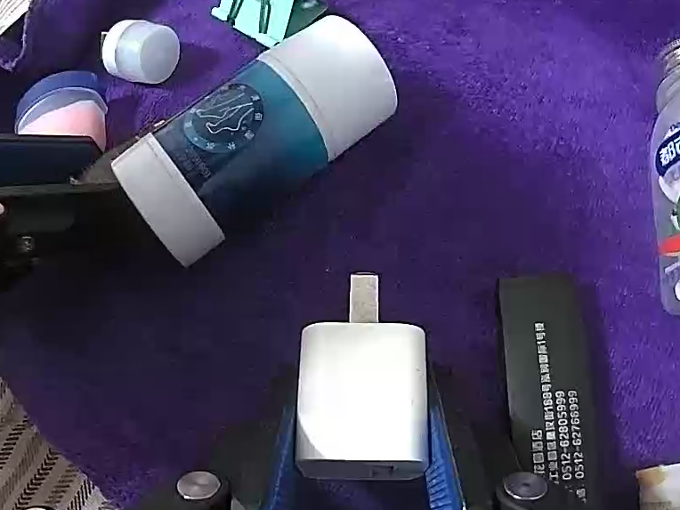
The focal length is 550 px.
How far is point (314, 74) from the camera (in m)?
0.132
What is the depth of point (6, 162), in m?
0.133
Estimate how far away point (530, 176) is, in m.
0.149
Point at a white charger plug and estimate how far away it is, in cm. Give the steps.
Position in the image: (360, 366)
Edges: (298, 376), (426, 376)
Span in pixels = 426 - 298 = 128 px
Actual span ≈ 2.5 cm
Distance = focal length × actual span / span in pixels = 550 × 2.5 / 128 = 10.7 cm
